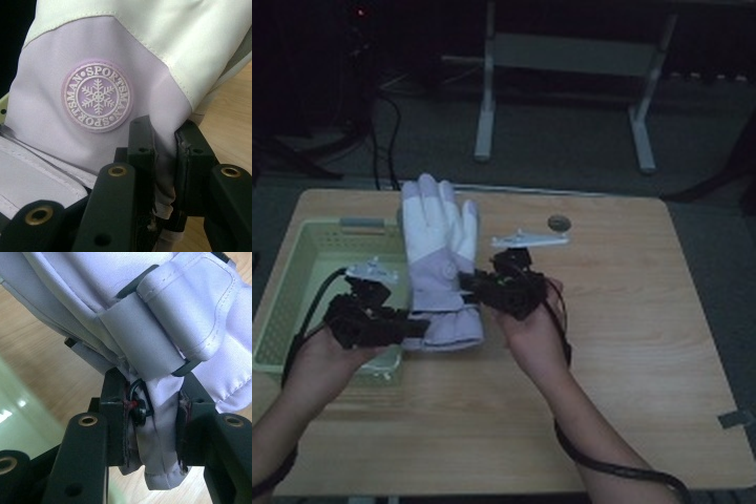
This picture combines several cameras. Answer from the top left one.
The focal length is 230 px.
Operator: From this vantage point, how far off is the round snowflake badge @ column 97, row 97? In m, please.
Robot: ~0.102 meters
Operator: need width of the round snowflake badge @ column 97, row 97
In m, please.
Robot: ~0.030 meters
